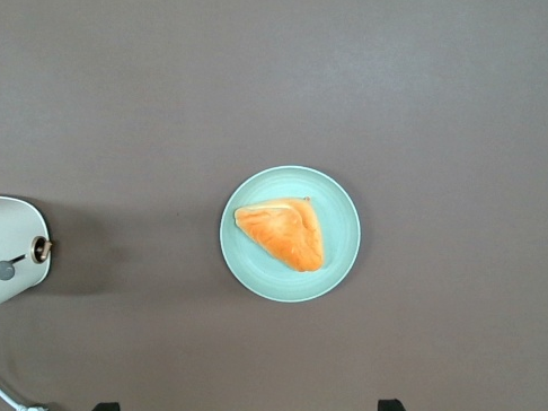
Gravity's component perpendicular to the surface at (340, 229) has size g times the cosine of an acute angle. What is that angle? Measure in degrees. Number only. 7
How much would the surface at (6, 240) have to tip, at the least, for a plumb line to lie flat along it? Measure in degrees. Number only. 1
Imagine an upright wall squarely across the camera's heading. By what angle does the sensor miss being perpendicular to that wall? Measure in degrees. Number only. 9
